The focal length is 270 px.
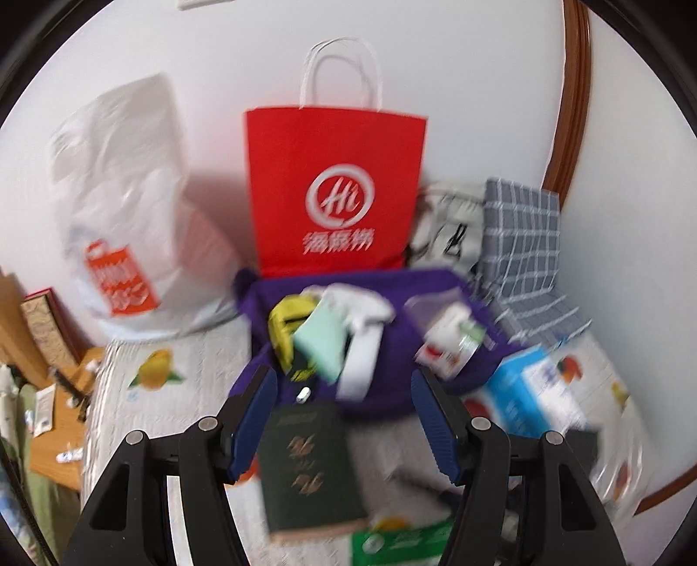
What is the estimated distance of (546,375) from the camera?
0.252m

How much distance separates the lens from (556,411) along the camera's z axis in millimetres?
215

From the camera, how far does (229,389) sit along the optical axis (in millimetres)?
284

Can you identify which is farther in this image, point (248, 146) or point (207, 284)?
point (207, 284)

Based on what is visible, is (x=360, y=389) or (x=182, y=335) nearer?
(x=360, y=389)

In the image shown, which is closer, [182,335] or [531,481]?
[531,481]

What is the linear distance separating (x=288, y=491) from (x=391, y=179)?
358 mm

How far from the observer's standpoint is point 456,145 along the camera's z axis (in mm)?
420

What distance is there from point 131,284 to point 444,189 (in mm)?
445

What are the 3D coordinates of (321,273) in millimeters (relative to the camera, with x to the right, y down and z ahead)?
(-34, -43, 394)

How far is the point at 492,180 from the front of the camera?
0.334m

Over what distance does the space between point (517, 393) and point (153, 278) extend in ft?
1.373

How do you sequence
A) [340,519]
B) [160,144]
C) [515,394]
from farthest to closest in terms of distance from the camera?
[515,394] → [160,144] → [340,519]

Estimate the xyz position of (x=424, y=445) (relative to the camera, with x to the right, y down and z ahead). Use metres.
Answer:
(0.086, 0.154, 0.252)

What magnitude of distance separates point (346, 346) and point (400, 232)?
0.195m

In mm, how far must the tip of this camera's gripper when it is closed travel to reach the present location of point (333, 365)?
150

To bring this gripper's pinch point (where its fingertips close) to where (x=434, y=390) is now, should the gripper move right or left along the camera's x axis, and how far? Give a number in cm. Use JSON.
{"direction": "right", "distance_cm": 3.4}

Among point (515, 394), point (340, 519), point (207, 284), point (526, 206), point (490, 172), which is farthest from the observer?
point (490, 172)

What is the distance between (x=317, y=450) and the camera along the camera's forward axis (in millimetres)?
188

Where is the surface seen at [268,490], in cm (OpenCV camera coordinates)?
(-5.7, 14.1, 15.9)

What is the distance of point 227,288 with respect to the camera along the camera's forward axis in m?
0.339

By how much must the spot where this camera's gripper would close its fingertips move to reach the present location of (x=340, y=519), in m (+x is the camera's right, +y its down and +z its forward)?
(-0.002, 0.122, 0.016)

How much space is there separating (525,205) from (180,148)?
50.7 cm

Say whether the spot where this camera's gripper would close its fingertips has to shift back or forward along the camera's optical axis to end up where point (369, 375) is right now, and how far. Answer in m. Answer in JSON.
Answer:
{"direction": "forward", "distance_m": 0.127}

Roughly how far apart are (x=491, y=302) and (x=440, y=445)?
0.382 m

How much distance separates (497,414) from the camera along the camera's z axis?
27.7 centimetres

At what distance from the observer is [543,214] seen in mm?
400
